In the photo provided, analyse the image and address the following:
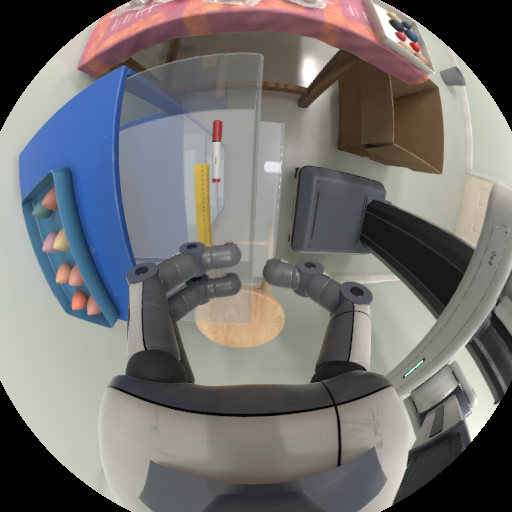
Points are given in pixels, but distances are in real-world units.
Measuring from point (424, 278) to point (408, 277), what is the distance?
82mm

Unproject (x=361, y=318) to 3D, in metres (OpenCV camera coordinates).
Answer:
(0.046, 0.027, 0.061)

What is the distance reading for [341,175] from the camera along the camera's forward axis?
72.9 cm

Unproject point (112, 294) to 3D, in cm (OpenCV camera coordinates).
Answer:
(-23.5, 6.3, 20.7)

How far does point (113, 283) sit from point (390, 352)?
116.4cm

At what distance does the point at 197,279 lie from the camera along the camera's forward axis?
0.11 metres

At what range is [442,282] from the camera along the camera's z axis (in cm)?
30.6

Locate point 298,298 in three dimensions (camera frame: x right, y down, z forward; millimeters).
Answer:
(277, 277, 1072)

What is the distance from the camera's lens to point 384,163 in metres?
0.82

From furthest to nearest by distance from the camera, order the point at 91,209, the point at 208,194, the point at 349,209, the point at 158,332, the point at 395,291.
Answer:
the point at 395,291 → the point at 349,209 → the point at 208,194 → the point at 91,209 → the point at 158,332

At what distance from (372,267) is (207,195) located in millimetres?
1476

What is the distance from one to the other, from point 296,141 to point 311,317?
1036mm

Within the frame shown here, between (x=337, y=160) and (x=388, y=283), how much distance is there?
1138 mm

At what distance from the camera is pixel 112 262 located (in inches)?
7.05

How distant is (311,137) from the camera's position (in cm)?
81.4

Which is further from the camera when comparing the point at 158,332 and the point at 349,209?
the point at 349,209

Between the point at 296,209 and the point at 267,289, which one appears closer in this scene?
the point at 267,289

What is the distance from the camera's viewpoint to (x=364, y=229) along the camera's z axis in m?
0.78

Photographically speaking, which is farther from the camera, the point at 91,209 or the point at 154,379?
the point at 91,209

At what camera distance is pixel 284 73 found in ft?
1.96

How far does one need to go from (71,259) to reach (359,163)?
4.495 feet

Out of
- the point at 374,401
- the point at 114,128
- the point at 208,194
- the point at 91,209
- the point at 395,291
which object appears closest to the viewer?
the point at 374,401

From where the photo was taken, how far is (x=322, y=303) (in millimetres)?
89
